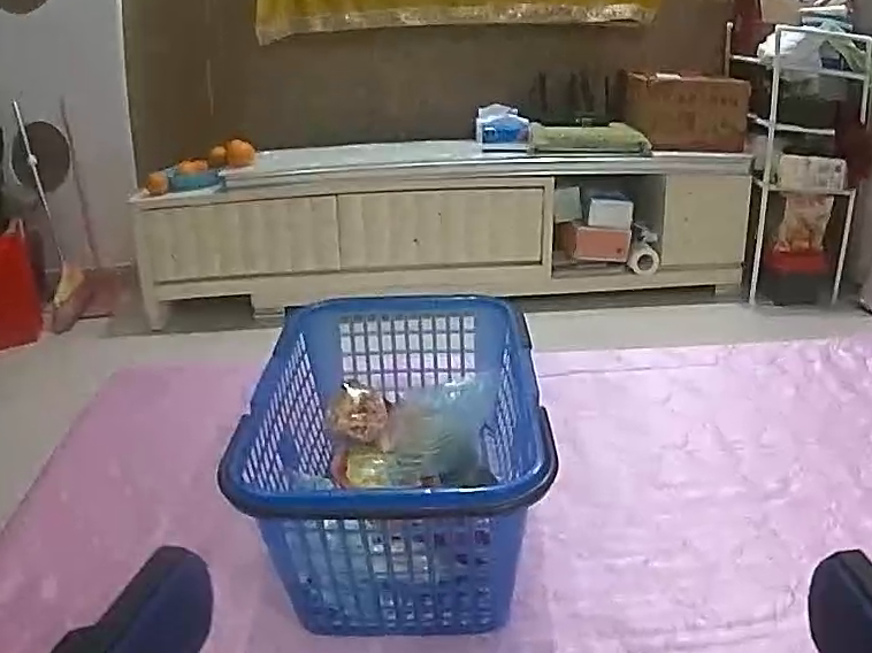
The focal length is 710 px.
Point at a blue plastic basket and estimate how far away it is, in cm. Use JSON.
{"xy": [364, 560], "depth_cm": 34.7}
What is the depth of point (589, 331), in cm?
173.9
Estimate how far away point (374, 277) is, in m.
1.777
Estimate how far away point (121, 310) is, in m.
1.855
